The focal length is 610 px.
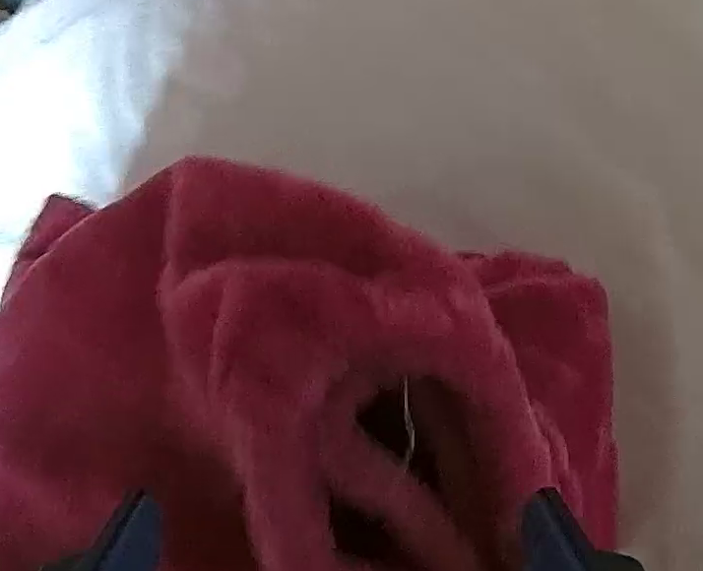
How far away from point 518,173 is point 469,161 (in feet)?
0.084

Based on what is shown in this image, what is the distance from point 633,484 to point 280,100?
28.3cm

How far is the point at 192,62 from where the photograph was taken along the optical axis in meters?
0.413

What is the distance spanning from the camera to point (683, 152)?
24.3cm

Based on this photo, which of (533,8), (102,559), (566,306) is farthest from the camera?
(533,8)

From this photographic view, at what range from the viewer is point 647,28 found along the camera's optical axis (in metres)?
0.273

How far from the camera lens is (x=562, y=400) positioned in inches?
7.18

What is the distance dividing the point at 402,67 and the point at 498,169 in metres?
0.095

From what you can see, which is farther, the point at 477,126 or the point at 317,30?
the point at 317,30

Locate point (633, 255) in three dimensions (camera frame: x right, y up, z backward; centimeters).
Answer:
(11.9, 1.5, -23.7)

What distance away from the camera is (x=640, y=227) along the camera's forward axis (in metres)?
0.239

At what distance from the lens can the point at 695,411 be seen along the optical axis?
0.213 meters

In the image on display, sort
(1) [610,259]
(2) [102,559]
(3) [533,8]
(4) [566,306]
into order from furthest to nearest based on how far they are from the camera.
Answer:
(3) [533,8], (1) [610,259], (4) [566,306], (2) [102,559]

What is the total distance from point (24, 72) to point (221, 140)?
0.342 meters

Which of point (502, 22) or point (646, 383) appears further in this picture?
point (502, 22)

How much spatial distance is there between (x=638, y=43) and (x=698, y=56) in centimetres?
3.2

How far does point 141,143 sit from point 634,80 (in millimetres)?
313

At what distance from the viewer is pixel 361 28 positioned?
0.355m

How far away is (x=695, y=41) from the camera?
0.258 meters

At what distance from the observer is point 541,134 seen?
27.5cm

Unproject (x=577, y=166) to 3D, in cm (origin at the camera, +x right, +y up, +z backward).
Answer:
(10.3, 5.6, -26.0)

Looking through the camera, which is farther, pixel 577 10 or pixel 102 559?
pixel 577 10

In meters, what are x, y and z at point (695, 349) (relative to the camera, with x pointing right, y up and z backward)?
(0.141, -0.023, -0.220)
